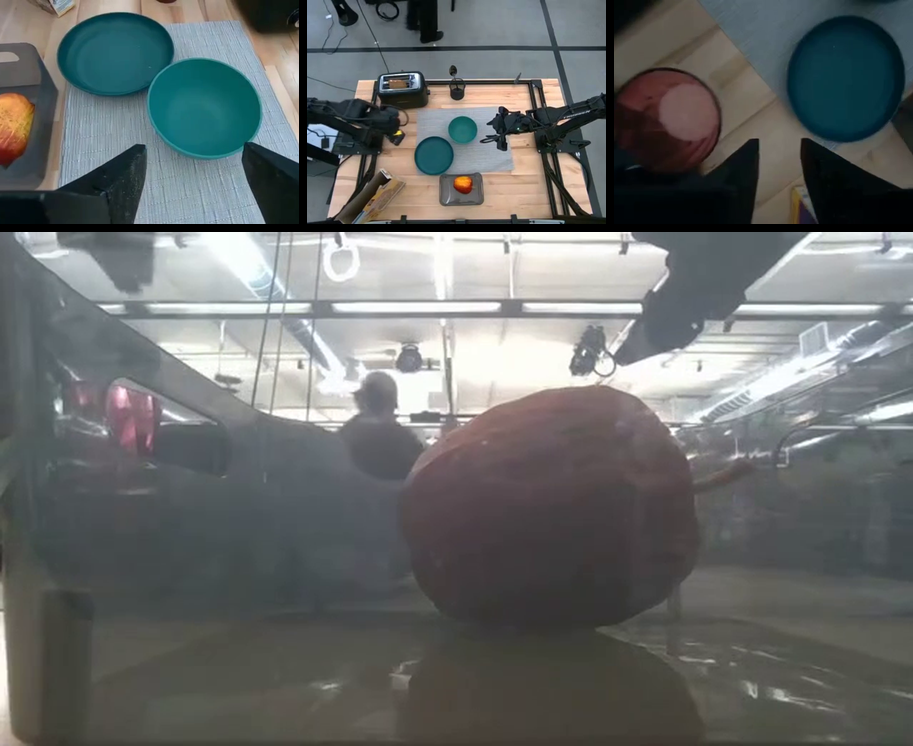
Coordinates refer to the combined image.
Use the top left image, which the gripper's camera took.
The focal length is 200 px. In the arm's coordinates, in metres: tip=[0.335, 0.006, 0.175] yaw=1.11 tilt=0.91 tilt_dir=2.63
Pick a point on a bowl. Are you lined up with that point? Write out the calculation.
Bowl: at (204, 106)
Going straight down, the gripper lands at: (177, 199)
Gap right in the picture ~ 0.042 m
Gap up in the picture ~ 0.138 m
Picture right, in the arm's axes = (cos(yaw), sin(yaw)) = (cos(1.11), sin(1.11)) = (0.445, 0.896)
Picture up, in the arm's axes = (-sin(yaw), cos(yaw)) = (-0.896, 0.445)
Move = gap right * picture right + gap up * picture up = 0.042 * (0.445, 0.896) + 0.138 * (-0.896, 0.445) = (-0.105, 0.099) m
Goal = tip + move = (0.335, 0.006) + (-0.105, 0.099) = (0.230, 0.105) m
Distance to move = sqrt((-0.105)**2 + 0.099**2) = 0.144 m
Lined up (within 0.02 m)? 0.144 >= 0.02, so no
